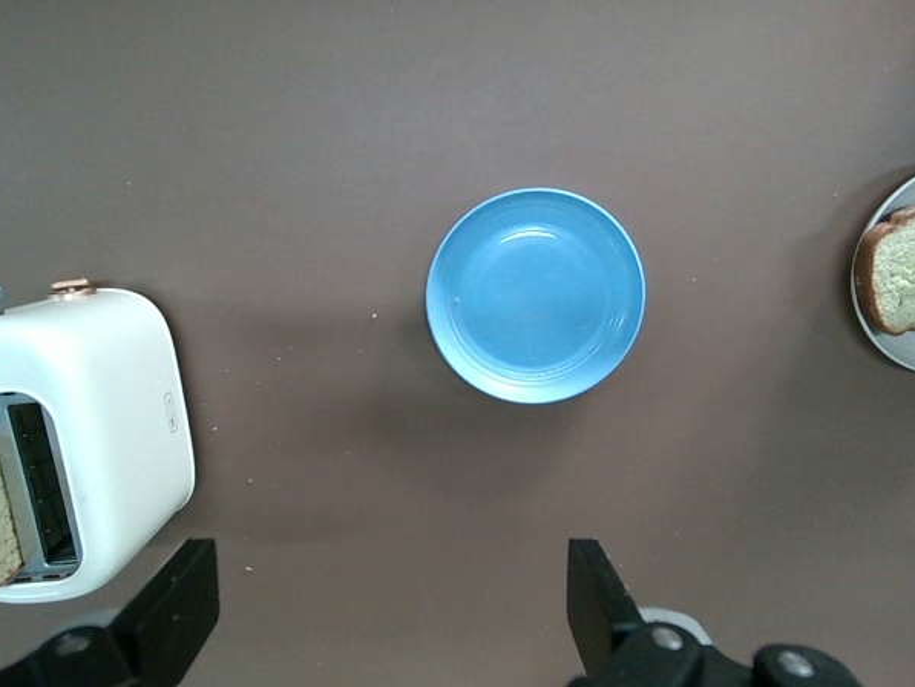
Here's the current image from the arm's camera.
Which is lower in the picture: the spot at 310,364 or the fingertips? the fingertips
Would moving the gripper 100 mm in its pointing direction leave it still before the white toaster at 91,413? yes
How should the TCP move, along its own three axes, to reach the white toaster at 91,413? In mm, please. left 241, down 26, forward 267
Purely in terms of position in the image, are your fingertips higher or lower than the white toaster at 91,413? lower
